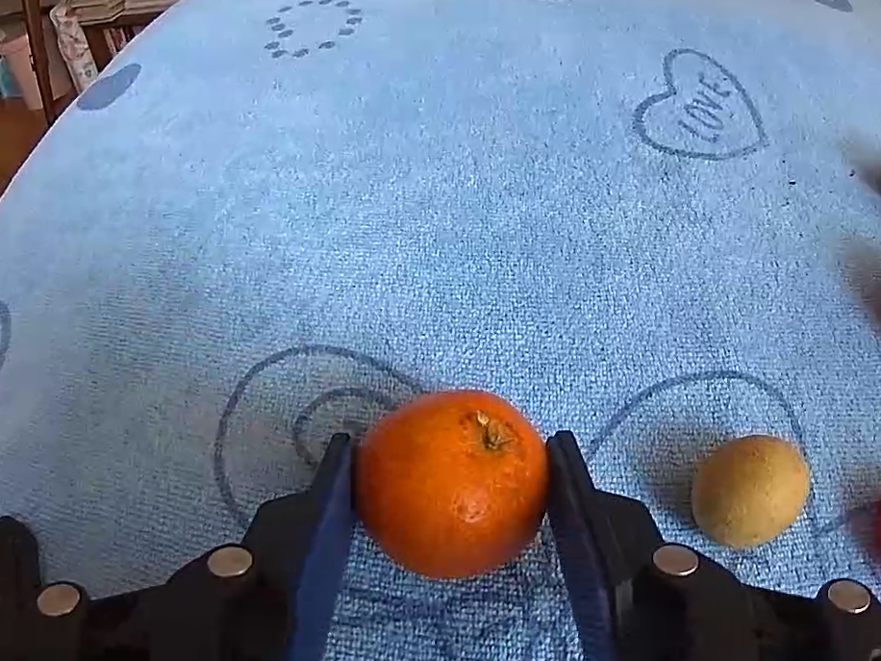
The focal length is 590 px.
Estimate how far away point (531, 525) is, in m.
0.106
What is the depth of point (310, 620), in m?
0.075
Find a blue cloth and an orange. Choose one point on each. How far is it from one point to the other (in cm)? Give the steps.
Blue cloth: pixel (589, 176), depth ≈ 19.8 cm
Orange: pixel (455, 468), depth ≈ 10.1 cm
Gap in the image plane ≈ 8.5 cm
Depth gap = 19.8 - 10.1 = 9.7 cm
Straight-line distance = √(gap in the image plane² + depth gap²) = √(8.5² + 9.7²) = 12.9 cm
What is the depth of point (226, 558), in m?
0.078
